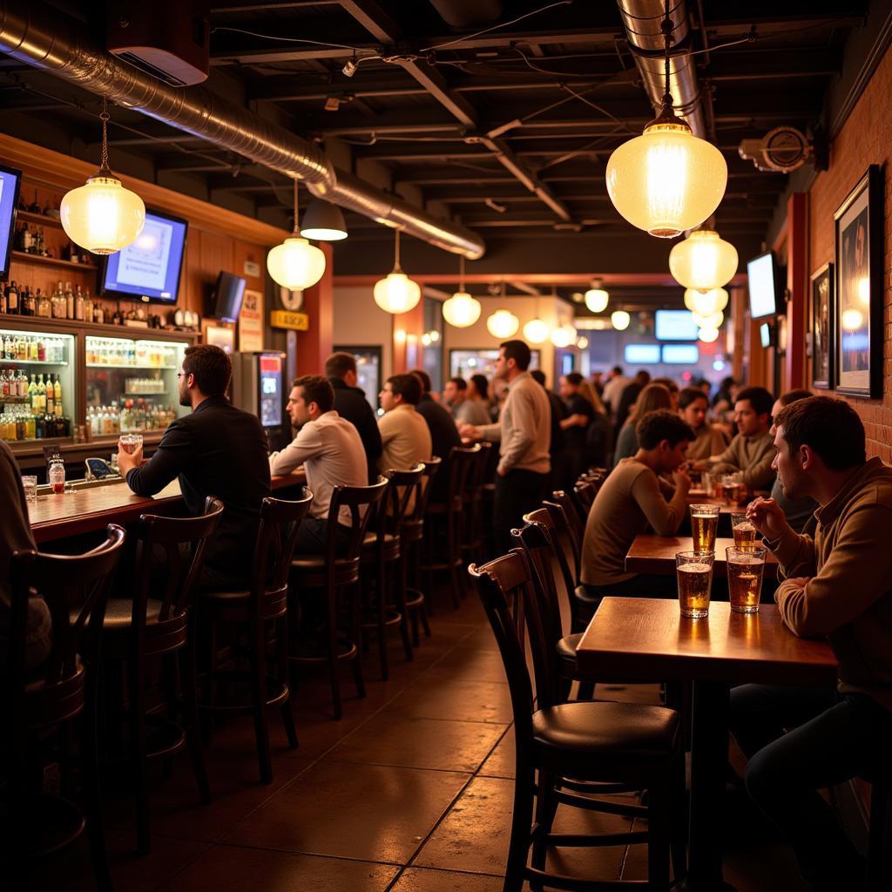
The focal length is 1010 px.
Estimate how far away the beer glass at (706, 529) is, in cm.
339.3
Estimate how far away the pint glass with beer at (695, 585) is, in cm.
266.0
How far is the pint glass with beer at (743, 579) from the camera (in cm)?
270.5
